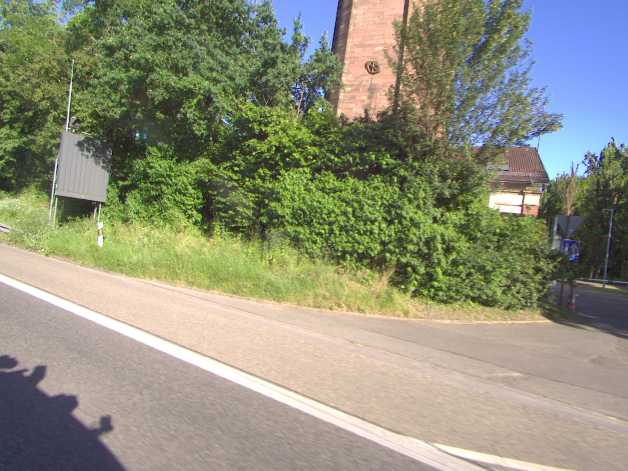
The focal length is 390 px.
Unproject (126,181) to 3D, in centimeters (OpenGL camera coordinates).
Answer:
(-869, 241, -1823)

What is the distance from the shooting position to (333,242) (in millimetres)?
10732

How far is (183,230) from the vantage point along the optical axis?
15.8m

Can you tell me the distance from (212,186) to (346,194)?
6772 mm

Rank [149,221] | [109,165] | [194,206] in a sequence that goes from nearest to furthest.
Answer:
1. [194,206]
2. [149,221]
3. [109,165]

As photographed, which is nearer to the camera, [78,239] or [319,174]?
[319,174]

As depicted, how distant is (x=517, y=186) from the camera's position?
2586 centimetres

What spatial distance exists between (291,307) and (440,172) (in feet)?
17.4

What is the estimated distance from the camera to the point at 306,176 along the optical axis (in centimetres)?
1217

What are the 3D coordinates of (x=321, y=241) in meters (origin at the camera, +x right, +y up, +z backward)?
(0.22, -0.16, -11.07)

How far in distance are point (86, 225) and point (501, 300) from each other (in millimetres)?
17062

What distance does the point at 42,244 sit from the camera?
1411 cm

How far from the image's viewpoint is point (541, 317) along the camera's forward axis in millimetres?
9856

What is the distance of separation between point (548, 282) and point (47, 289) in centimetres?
1178

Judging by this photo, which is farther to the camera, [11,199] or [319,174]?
[11,199]

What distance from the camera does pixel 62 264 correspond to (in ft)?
39.5

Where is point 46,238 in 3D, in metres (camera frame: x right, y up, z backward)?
(-9.66, -0.10, -14.18)

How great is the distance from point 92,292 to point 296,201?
5.88 metres

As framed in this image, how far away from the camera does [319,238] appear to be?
11.1 metres

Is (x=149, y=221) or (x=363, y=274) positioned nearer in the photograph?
(x=363, y=274)

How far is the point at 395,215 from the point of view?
9889 mm

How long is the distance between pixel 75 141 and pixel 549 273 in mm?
19188

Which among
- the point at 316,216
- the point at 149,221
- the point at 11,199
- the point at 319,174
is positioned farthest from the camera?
the point at 11,199
